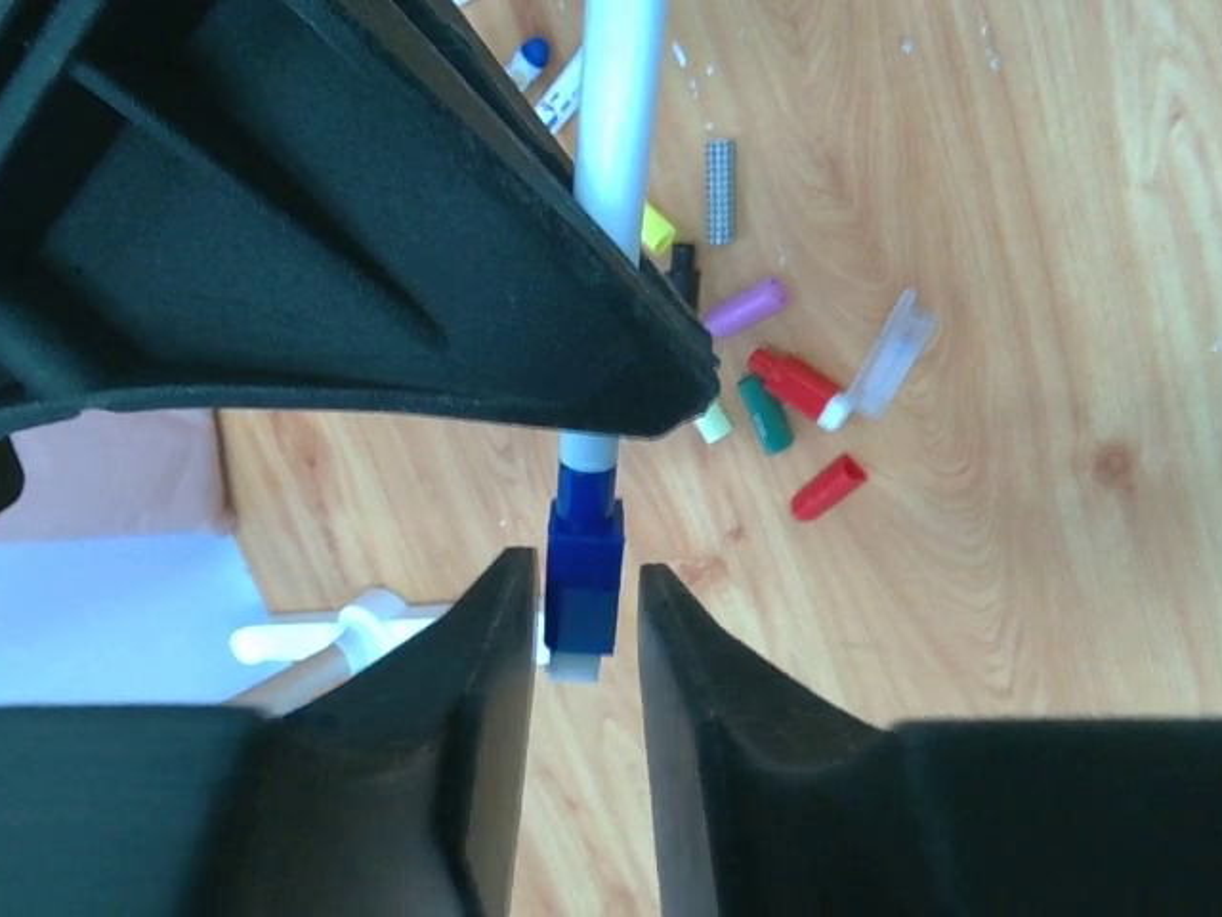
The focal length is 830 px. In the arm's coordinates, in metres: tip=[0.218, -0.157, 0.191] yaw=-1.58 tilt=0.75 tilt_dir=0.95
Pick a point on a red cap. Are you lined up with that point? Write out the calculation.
Red cap: pixel (839, 478)
Going straight down, the gripper lands at: (911, 340)
Error right in the image ≈ -0.016 m
Error up in the image ≈ -0.055 m
Image right, in the arm's axes = (cos(yaw), sin(yaw)) = (cos(-1.58), sin(-1.58)) = (-0.009, -1.000)
Image up, in the arm's axes = (-sin(yaw), cos(yaw)) = (1.000, -0.009)
Move = error right × image right + error up × image up = -0.016 × (-0.009, -1.000) + (-0.055) × (1.000, -0.009) = (-0.055, 0.016) m
Target = tip + move = (0.218, -0.157) + (-0.055, 0.016) = (0.163, -0.141) m
Length of the move = √((-0.055)² + 0.016²) = 0.057 m
Lined up (within 0.02 m)? 0.057 ≥ 0.02, so no
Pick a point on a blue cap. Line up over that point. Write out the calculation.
Blue cap: pixel (535, 48)
Going straight down, the gripper lands at: (911, 340)
Error right in the image ≈ -0.156 m
Error up in the image ≈ 0.086 m
Image right, in the arm's axes = (cos(yaw), sin(yaw)) = (cos(-1.58), sin(-1.58)) = (-0.009, -1.000)
Image up, in the arm's axes = (-sin(yaw), cos(yaw)) = (1.000, -0.009)
Move = error right × image right + error up × image up = -0.156 × (-0.009, -1.000) + 0.086 × (1.000, -0.009) = (0.087, 0.155) m
Target = tip + move = (0.218, -0.157) + (0.087, 0.155) = (0.305, -0.002) m
Length of the move = √(0.087² + 0.155²) = 0.178 m
Lined up to begin with (within 0.02 m)? 0.178 ≥ 0.02, so no
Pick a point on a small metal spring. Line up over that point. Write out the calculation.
Small metal spring: pixel (722, 148)
Going straight down, the gripper lands at: (911, 340)
Error right in the image ≈ -0.074 m
Error up in the image ≈ 0.055 m
Image right, in the arm's axes = (cos(yaw), sin(yaw)) = (cos(-1.58), sin(-1.58)) = (-0.009, -1.000)
Image up, in the arm's axes = (-sin(yaw), cos(yaw)) = (1.000, -0.009)
Move = error right × image right + error up × image up = -0.074 × (-0.009, -1.000) + 0.055 × (1.000, -0.009) = (0.056, 0.074) m
Target = tip + move = (0.218, -0.157) + (0.056, 0.074) = (0.274, -0.083) m
Length of the move = √(0.056² + 0.074²) = 0.093 m
Lined up to begin with (within 0.02 m)? 0.093 ≥ 0.02, so no
